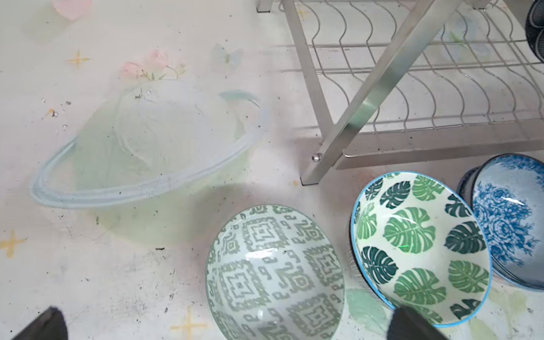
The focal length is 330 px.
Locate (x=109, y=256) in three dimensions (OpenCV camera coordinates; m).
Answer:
(-0.160, 0.078, 0.316)

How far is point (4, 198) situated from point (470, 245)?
45.1 centimetres

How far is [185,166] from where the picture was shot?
0.37 m

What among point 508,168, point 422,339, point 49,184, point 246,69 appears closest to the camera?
point 422,339

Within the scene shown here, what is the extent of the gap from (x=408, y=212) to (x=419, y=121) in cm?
15.5

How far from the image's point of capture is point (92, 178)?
339 millimetres

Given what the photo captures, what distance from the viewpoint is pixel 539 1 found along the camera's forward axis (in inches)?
15.16

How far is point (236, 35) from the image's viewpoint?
0.46 m

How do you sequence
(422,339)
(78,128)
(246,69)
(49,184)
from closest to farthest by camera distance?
1. (422,339)
2. (49,184)
3. (78,128)
4. (246,69)

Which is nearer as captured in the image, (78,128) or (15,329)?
(15,329)

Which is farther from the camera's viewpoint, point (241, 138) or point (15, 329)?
point (241, 138)

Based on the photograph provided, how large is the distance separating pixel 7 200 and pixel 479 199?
50.0 cm

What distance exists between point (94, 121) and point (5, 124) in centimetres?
9.6

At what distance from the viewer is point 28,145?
336mm

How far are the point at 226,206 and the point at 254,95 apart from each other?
14.5cm

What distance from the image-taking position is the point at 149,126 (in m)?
0.38

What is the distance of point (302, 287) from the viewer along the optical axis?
333 millimetres

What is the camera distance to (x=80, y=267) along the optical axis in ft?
1.00

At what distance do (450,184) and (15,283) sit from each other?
483 millimetres

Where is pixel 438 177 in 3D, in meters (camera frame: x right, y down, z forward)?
(0.201, 0.005, 0.442)

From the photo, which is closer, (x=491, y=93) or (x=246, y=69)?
(x=246, y=69)

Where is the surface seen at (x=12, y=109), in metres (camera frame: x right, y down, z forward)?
(-0.301, -0.066, 0.346)

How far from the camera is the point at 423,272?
0.35m
